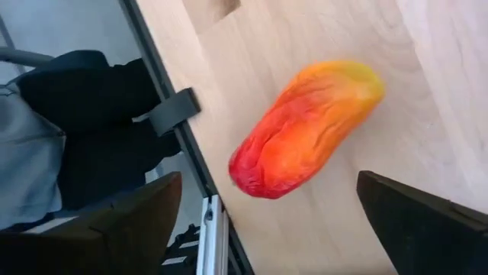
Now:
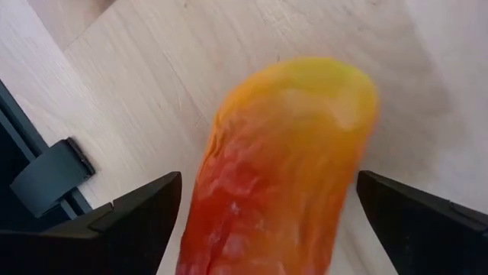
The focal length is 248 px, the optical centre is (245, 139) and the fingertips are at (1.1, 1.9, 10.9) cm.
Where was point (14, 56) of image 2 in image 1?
[168, 36]
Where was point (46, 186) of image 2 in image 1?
[168, 117]
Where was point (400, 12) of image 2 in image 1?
[406, 35]
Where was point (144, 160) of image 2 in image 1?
[233, 106]
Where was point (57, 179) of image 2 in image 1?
[176, 113]
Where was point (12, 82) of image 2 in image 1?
[163, 50]
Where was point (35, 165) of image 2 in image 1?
[164, 104]
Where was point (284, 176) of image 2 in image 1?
[321, 110]
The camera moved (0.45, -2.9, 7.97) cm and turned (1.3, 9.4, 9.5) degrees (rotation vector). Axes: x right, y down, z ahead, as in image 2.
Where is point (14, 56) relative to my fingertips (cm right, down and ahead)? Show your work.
In image 1: (168, 36)
Lens distortion: small
Without the rotation = (168, 36) rotated by (-1.3, -9.4, -9.5) degrees = (105, 54)
Disparity in x = 105 - 14 = 91 px
Pixels from centre = 105 - 245 = -140 px
Depth = (focal length * move right - pixels from centre * move ahead) / disparity = (248 * 0.45 - (-140) * 7.97) / 91 = (111.6 - (-1115.8)) / 91 = 1227.4 / 91 = 13.5 cm
Right of the camera = (x - centre x) * depth / focal length = (14 - 245) * 13.5 / 248 = -12.6 cm
Down from the camera = (y - centre y) * depth / focal length = (56 - 139) * 13.5 / 248 = -4.5 cm
From the fingertips = (right, down, depth) - fingertips = (-12.6, -4.5, 13.5) - (1.1, 1.9, 10.9) = (-13.7, -6.4, 2.6) cm
Between the fingers? no
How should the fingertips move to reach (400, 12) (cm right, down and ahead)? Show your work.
In image 1: (406, 35)
Lens distortion: small
Without the rotation = (406, 35) rotated by (-1.3, -9.4, -9.5) degrees = (336, 30)
Disparity in x = 336 - 400 = -64 px
Pixels from centre = 336 - 245 = 91 px
Depth = (focal length * move right - pixels from centre * move ahead) / disparity = (248 * 0.45 - 91 * 7.97) / (-64) = (111.6 - 725.27) / (-64) = -613.67 / (-64) = 9.6 cm
Right of the camera = (x - centre x) * depth / focal length = (400 - 245) * 9.6 / 248 = 6.0 cm
Down from the camera = (y - centre y) * depth / focal length = (12 - 139) * 9.6 / 248 = -4.9 cm
From the fingertips = (right, down, depth) - fingertips = (6.0, -4.9, 9.6) - (1.1, 1.9, 10.9) = (4.9, -6.8, -1.3) cm
Between the fingers? no
